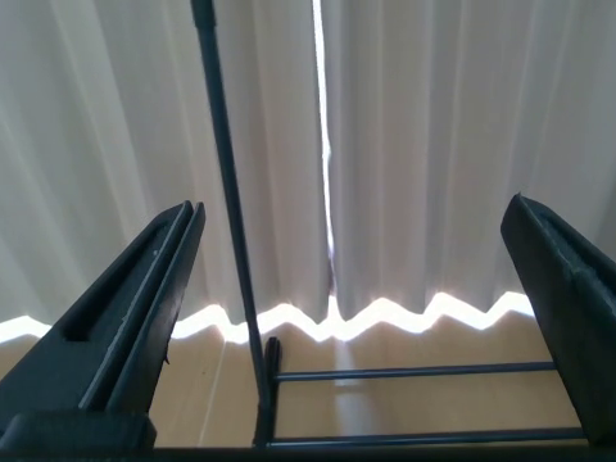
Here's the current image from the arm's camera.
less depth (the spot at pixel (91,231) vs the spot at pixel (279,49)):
spot at pixel (279,49)
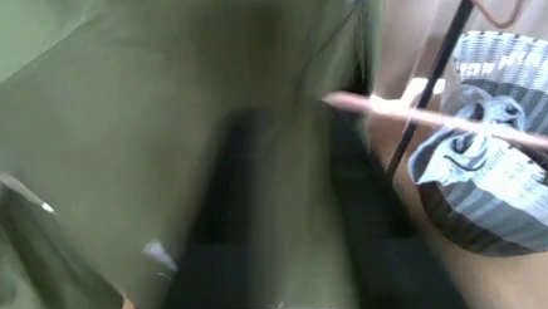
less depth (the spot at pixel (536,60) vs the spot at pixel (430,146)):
spot at pixel (430,146)
